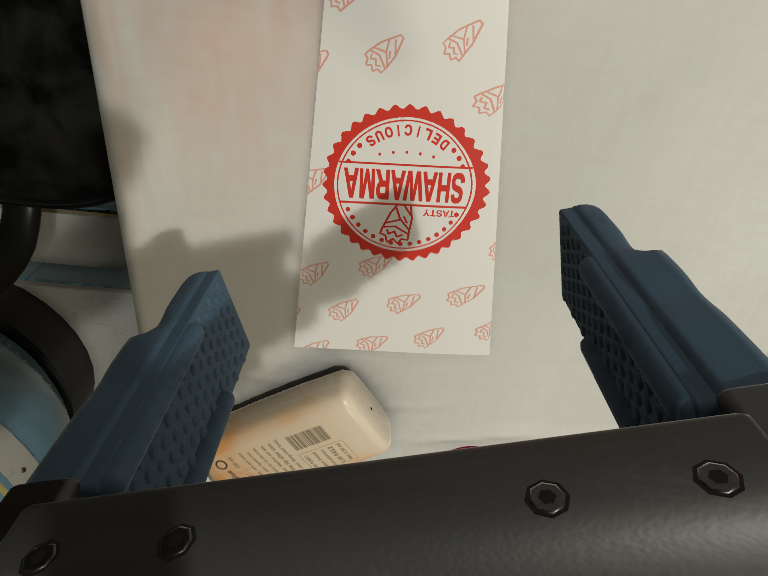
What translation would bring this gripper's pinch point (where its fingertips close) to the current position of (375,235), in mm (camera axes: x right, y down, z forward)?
(-7, -24, 103)

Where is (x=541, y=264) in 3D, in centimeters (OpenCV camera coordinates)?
(7.9, -1.2, 26.7)

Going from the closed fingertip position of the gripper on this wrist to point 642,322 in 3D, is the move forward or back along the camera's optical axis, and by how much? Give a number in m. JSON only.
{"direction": "back", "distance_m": 0.058}

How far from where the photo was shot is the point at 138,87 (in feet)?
0.735

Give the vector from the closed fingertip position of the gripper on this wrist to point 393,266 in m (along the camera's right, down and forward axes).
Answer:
(0.002, -0.009, 0.112)

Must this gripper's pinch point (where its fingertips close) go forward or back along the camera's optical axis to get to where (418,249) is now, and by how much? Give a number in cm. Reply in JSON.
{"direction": "forward", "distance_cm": 10.7}

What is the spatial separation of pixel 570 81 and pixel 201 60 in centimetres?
15.3

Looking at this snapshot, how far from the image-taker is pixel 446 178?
24.1 cm

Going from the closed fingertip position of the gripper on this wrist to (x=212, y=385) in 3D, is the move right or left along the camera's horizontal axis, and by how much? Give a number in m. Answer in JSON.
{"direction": "left", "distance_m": 0.046}

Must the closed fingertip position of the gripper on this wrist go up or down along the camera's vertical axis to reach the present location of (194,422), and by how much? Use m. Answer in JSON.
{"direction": "down", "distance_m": 0.033}

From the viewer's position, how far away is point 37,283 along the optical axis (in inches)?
34.80

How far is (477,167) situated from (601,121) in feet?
0.183

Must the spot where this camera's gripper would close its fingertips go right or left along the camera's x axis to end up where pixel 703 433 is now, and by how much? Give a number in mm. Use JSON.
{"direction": "right", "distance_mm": 34}

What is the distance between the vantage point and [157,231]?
0.851ft

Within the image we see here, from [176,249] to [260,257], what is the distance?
0.137ft

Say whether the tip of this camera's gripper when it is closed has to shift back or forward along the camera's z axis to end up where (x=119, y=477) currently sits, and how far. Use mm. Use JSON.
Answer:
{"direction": "back", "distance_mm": 63}

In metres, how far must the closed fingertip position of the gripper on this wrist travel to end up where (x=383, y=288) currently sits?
0.119

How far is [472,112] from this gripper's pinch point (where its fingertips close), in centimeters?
10.9

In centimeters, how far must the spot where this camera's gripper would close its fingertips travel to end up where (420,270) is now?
11.4

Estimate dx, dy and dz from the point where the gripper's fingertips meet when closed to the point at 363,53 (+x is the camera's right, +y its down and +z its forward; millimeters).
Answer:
(-11, -93, 61)
